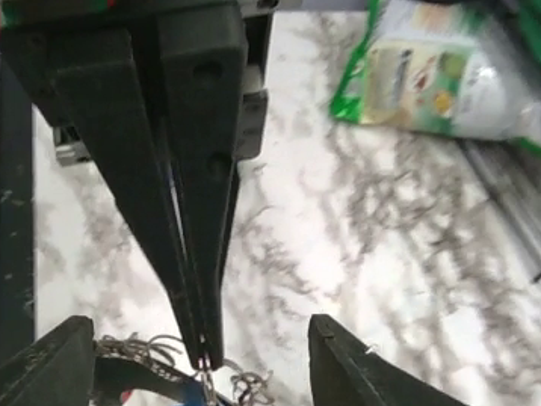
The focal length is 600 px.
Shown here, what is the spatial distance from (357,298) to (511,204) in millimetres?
210

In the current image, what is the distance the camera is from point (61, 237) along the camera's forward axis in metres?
0.500

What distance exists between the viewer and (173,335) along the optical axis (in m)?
0.462

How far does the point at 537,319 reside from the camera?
1.784 ft

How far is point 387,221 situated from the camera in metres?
0.581

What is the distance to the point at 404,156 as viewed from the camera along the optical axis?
0.640 metres

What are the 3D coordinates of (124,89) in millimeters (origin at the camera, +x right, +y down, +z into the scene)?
(-37, -28, 149)

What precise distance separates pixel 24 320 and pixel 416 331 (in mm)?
325

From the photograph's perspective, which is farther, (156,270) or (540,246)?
(540,246)

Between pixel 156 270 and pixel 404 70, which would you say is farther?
pixel 404 70

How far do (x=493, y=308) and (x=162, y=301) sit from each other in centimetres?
29.5

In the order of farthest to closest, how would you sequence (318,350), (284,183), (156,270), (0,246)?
(284,183)
(0,246)
(156,270)
(318,350)

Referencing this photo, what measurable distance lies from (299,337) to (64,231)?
0.728 feet

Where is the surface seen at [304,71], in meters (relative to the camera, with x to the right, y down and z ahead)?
(0.037, -0.148, 0.695)

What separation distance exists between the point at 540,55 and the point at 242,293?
0.334 meters

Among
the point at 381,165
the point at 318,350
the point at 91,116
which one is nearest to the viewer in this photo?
the point at 318,350

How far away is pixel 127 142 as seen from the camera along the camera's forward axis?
0.530ft

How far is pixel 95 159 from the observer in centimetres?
16.4

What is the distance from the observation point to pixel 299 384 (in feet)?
1.514

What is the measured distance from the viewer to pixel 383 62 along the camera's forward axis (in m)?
0.632

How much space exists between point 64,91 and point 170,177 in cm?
4.4

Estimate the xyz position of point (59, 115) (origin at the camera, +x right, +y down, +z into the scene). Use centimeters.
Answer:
(-6.4, -2.7, 17.9)

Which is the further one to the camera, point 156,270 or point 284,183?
point 284,183
